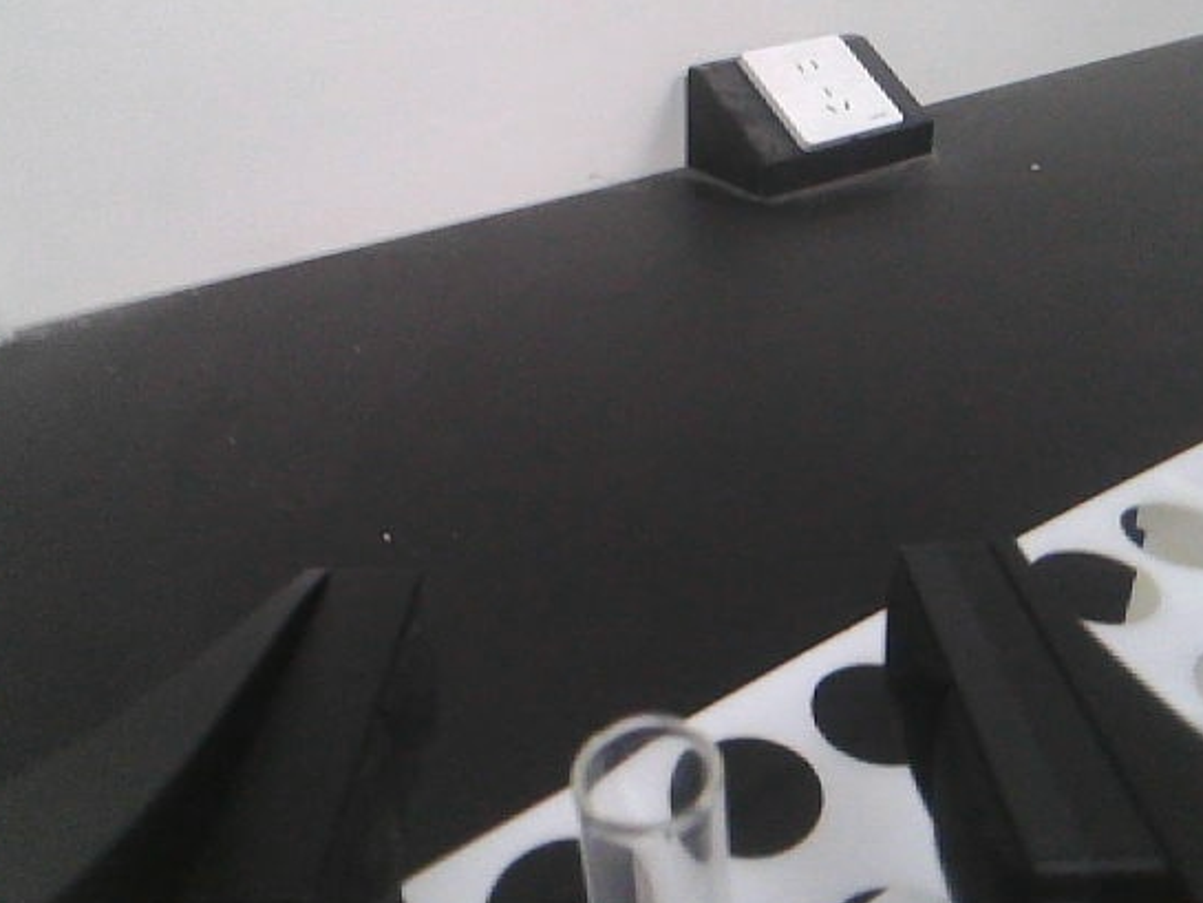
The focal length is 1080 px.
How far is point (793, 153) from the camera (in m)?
0.69
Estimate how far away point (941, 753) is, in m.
0.10
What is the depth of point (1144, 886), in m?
0.07
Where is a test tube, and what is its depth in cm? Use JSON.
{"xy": [645, 778], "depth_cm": 11.8}
